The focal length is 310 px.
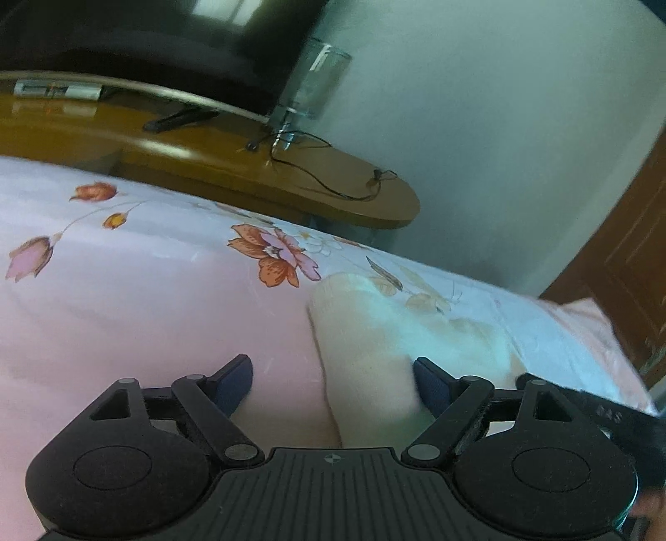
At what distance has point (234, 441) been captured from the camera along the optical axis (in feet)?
0.22

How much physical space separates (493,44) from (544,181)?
0.65 meters

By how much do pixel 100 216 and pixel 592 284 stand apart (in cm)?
181.7

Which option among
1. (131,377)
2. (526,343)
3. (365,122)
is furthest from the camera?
(365,122)

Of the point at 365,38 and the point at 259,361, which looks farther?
the point at 365,38

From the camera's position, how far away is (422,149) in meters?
0.90

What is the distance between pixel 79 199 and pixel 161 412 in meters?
0.18

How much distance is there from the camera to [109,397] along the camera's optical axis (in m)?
0.07

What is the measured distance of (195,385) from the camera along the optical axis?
0.294ft

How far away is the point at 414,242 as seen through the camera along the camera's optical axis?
1.15 metres

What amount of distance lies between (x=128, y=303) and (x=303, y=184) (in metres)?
0.49

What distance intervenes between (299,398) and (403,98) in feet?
2.98

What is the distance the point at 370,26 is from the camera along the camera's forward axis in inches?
24.06

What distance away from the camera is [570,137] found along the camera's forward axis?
2.994 ft

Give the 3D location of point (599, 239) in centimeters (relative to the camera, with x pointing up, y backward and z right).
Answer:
(25.1, -117.8, 140.0)

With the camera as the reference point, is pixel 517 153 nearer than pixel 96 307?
No

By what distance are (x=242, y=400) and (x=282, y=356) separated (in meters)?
0.03

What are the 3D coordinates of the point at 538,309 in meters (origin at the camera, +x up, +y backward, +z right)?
(-0.039, -0.473, 0.368)

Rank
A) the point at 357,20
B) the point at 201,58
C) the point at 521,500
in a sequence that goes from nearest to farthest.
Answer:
the point at 521,500 < the point at 201,58 < the point at 357,20

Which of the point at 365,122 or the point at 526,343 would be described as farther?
the point at 365,122

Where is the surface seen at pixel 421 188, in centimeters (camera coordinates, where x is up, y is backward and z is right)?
(33.8, -100.1, 30.1)

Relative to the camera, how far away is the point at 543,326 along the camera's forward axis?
424 mm

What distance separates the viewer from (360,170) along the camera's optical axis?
2.685 ft
